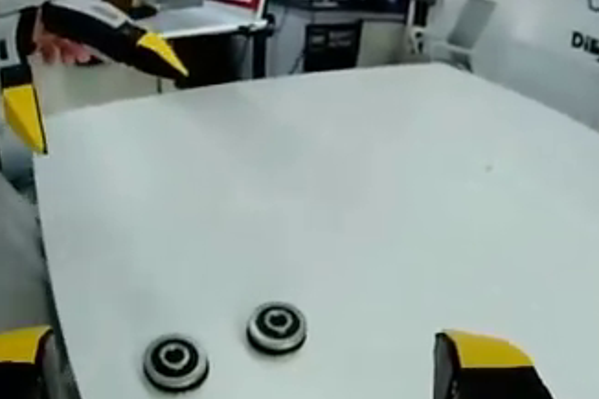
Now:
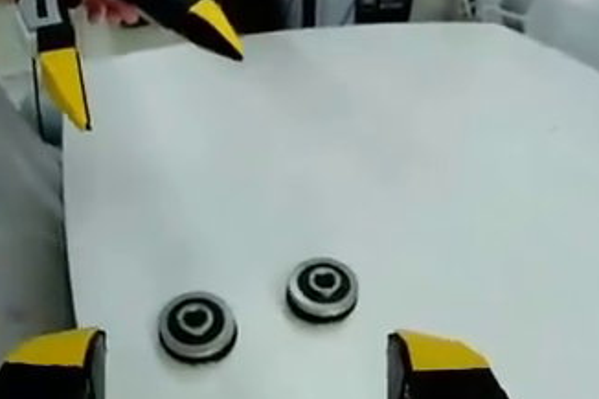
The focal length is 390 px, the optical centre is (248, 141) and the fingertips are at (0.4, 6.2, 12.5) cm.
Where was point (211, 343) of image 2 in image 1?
[188, 376]
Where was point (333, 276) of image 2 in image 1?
[285, 317]
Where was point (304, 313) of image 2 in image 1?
[263, 348]
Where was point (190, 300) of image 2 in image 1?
[168, 341]
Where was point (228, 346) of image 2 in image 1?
[202, 377]
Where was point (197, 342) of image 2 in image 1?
[177, 375]
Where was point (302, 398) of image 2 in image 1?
out of view
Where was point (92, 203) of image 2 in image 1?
[68, 252]
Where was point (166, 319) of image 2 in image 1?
[149, 356]
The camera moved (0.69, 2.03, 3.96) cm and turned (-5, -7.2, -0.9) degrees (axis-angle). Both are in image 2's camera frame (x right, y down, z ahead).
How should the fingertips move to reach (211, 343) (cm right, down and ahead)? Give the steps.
In image 1: (188, 376)
Lens distortion: too large to triangulate
Estimated depth ≈ 18.6 cm
Right of the camera ≈ -2.0 cm
Down from the camera ≈ 10.7 cm
Offset = (right, down, depth) - fingertips = (-2.0, 10.7, 18.6) - (0.4, 6.2, 12.5) = (-2.4, 4.5, 6.1) cm
Would the fingertips close on that exact spot? no
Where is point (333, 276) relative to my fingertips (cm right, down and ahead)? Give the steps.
In image 1: (285, 317)
Lens distortion: too large to triangulate
Estimated depth ≈ 21.5 cm
Right of the camera ≈ 5.0 cm
Down from the camera ≈ 7.9 cm
Offset = (right, down, depth) - fingertips = (5.0, 7.9, 21.5) - (0.4, 6.2, 12.5) = (4.6, 1.7, 9.0) cm
Would the fingertips close on that exact spot? no
